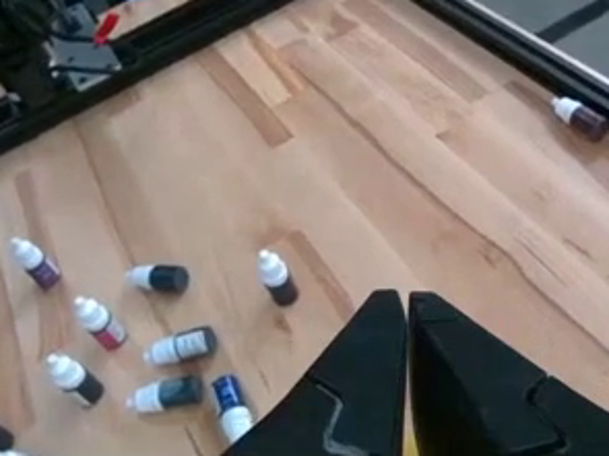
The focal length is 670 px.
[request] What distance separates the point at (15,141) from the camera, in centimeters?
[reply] 69.1 centimeters
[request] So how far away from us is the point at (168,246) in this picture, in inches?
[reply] 21.1 inches
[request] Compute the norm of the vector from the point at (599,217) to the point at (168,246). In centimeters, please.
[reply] 31.9 centimeters
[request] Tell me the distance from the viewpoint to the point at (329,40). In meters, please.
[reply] 0.662 meters
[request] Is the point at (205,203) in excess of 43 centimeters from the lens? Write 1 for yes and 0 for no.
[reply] 1
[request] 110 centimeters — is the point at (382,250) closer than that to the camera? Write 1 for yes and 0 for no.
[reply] 1
